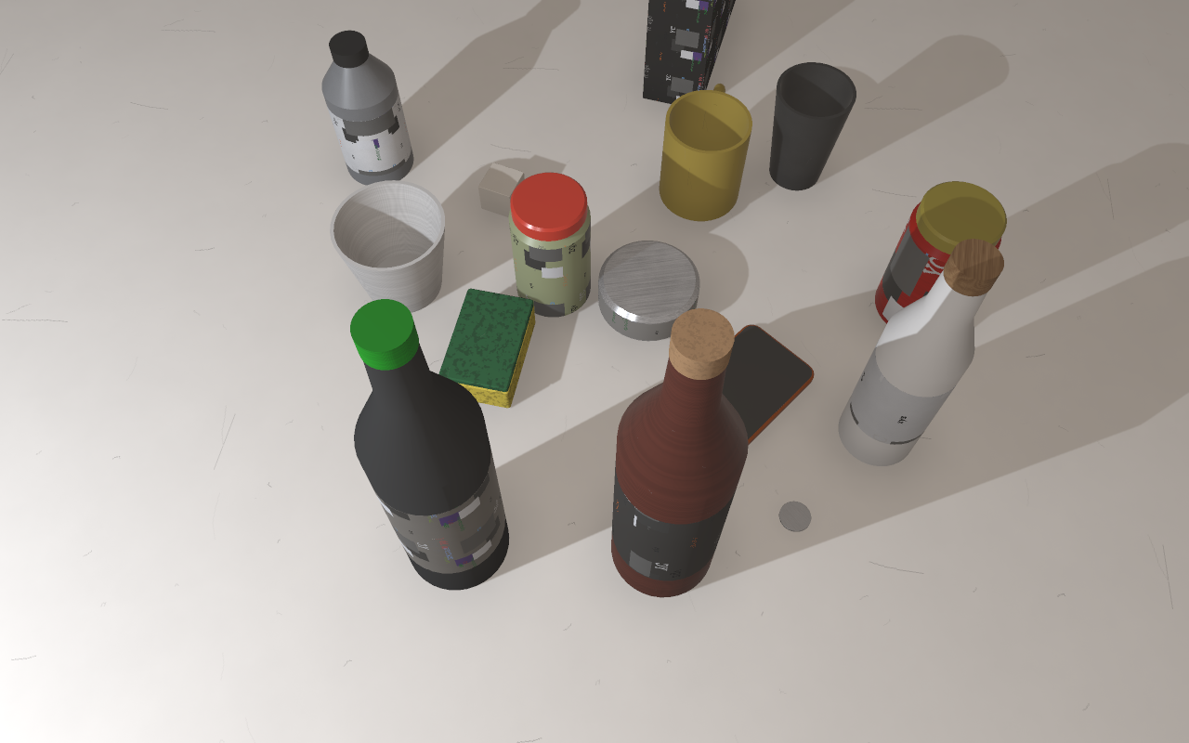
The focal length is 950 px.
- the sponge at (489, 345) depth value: 75.7cm
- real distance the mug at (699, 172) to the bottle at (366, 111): 28.7cm
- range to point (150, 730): 64.5cm
